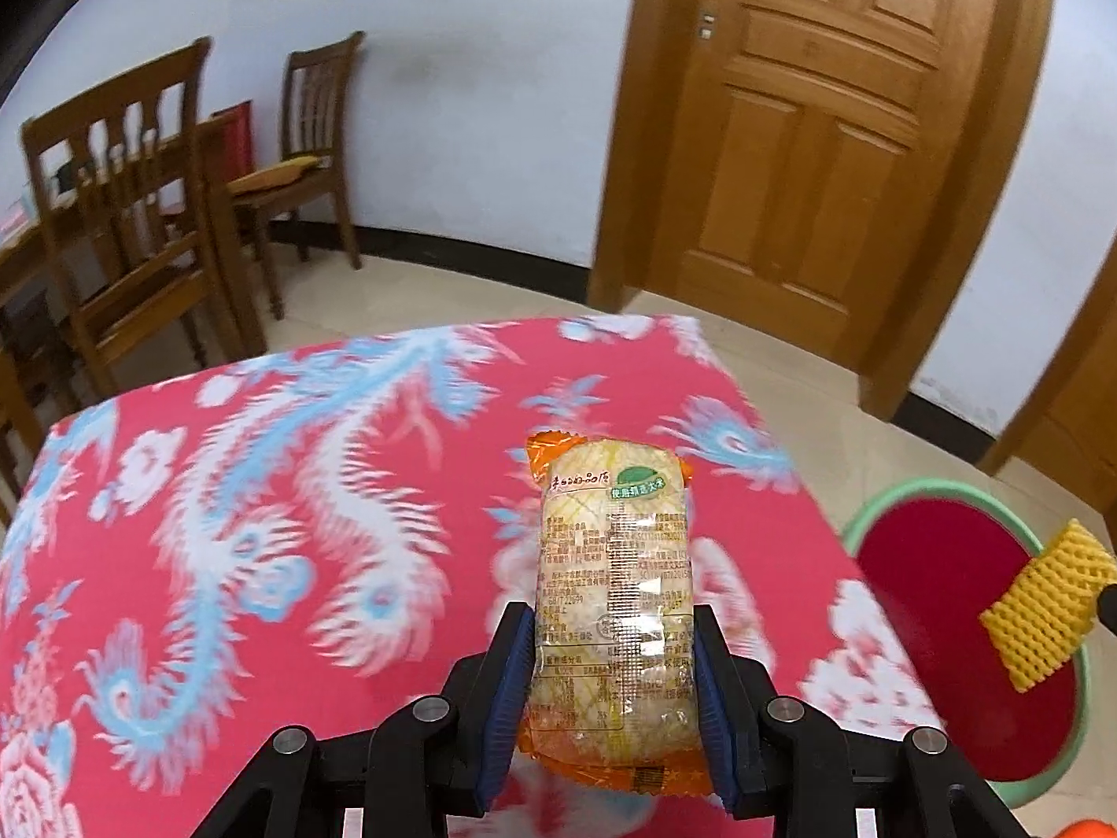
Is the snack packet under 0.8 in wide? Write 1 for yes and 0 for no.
0
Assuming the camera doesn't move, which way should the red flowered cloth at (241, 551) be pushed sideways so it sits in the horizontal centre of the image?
Right
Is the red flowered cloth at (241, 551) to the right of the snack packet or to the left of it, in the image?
Left
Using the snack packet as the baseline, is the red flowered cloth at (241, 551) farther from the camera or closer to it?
Farther
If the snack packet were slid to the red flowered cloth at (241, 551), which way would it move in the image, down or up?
Up
